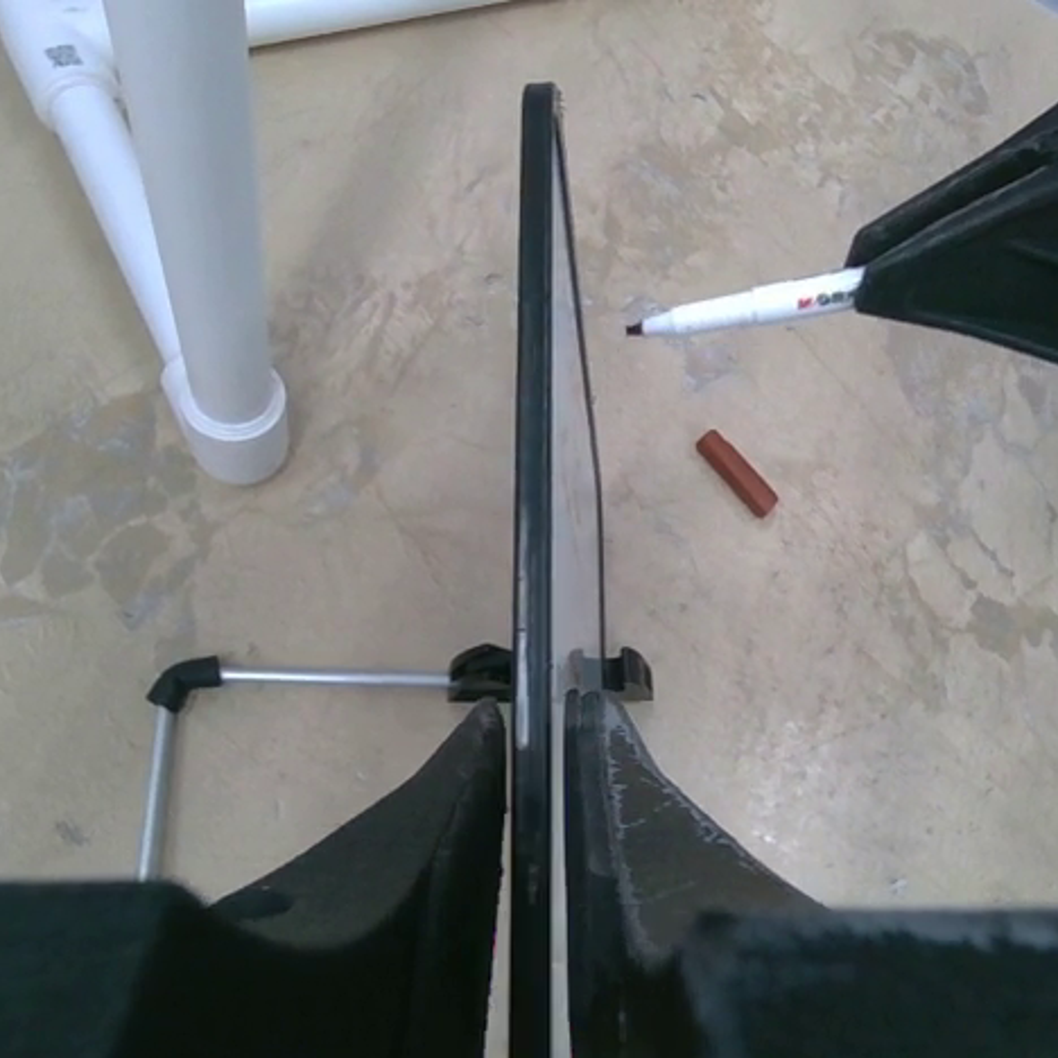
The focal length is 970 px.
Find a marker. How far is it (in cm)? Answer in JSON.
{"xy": [776, 304], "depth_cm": 24.5}
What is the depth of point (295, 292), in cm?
39.0
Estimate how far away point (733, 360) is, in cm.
43.2
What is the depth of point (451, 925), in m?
0.081
